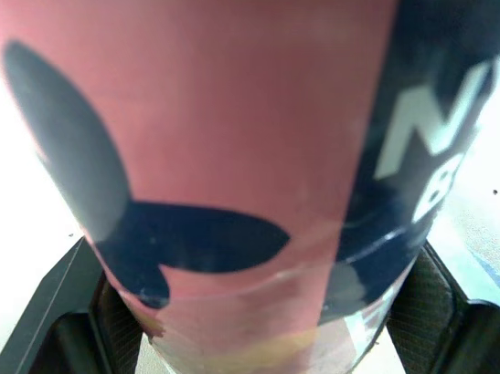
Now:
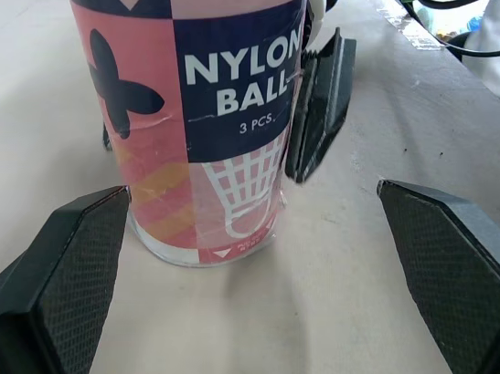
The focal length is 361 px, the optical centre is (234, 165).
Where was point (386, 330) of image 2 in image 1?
out of view
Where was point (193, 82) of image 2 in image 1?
moved
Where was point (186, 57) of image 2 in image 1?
moved
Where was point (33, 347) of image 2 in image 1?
on the gripper
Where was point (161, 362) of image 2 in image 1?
out of view
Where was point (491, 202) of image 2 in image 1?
out of view
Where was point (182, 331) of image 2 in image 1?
out of view
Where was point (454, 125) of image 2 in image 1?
out of view
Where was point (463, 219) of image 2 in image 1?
on the gripper
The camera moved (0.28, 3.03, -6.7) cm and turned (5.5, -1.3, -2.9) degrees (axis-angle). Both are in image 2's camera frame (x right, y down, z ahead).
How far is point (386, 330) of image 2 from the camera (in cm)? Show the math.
Match in image 1: out of view, so can't triangulate
Depth by eye ≈ 11.8 cm
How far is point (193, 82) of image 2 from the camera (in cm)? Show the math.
Match in image 1: it moved, so can't triangulate
Depth by eye ≈ 8.2 cm
